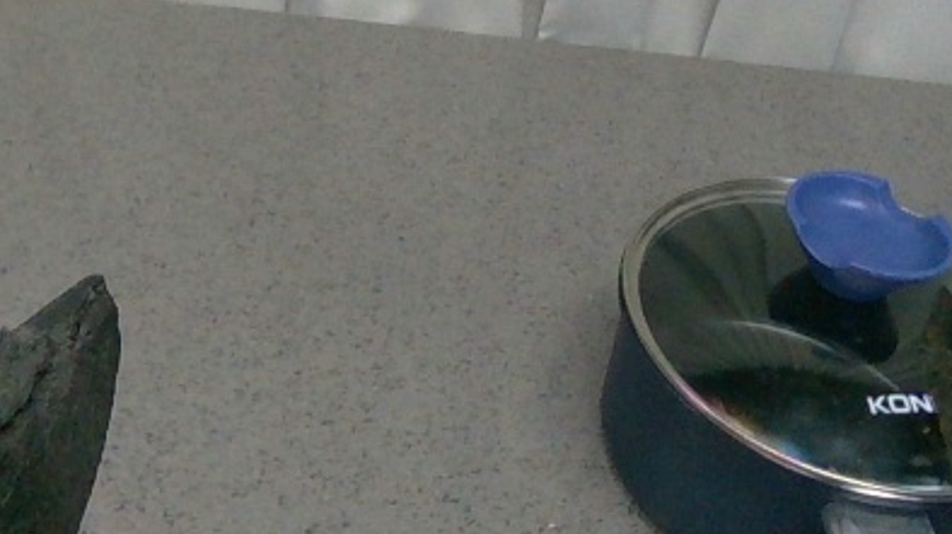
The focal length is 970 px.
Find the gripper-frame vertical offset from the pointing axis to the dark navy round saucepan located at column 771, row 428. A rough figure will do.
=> It's 7 inches down in the gripper's frame.
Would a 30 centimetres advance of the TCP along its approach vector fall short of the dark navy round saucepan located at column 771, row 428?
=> No
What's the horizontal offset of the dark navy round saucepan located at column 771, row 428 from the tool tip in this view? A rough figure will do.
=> Should be 4 inches right.
